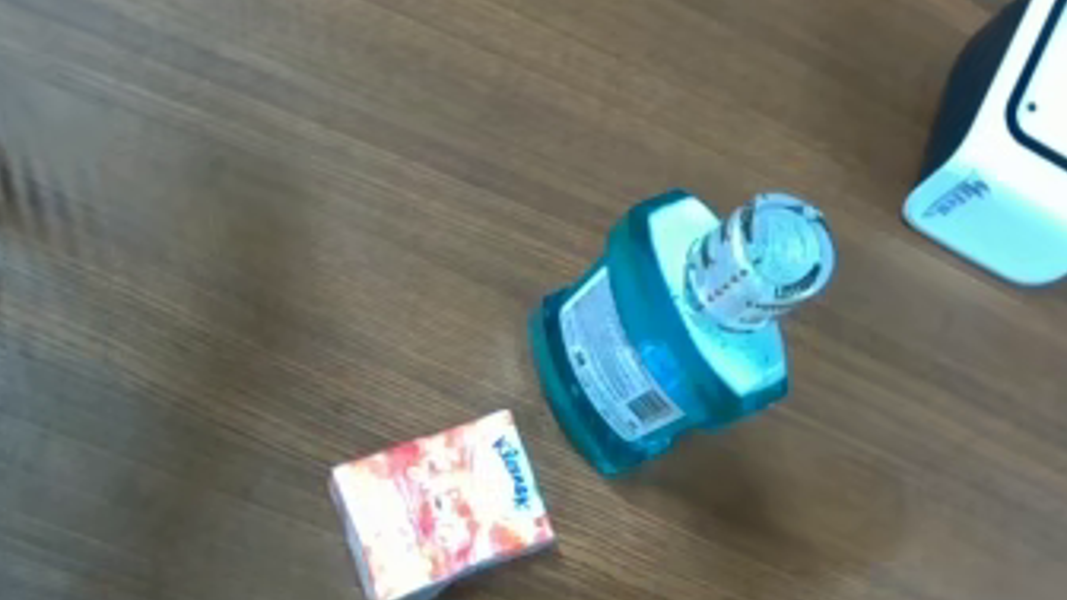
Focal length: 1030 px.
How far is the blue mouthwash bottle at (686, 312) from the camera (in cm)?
32.0
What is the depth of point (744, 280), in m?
0.283
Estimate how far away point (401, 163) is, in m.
0.450
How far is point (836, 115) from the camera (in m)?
0.521
